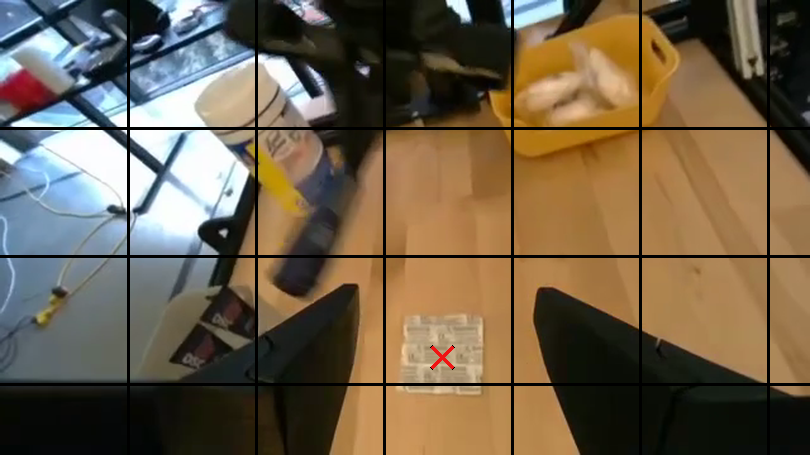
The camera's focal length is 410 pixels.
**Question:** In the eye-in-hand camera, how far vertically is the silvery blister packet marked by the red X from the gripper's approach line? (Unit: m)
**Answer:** down 0.214

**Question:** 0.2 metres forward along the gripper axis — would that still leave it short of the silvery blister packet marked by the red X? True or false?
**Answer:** True.

